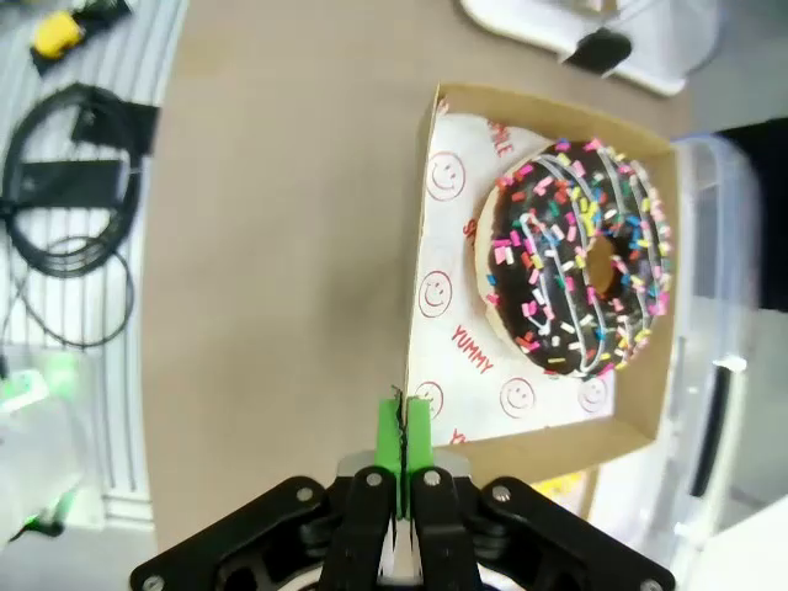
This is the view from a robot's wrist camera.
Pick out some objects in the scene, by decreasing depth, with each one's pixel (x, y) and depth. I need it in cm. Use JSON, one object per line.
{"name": "coiled black cable", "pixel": [72, 256], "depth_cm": 42.7}
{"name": "white plastic container", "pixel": [669, 38], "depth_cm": 40.3}
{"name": "clear plastic container", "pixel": [720, 192], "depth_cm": 24.7}

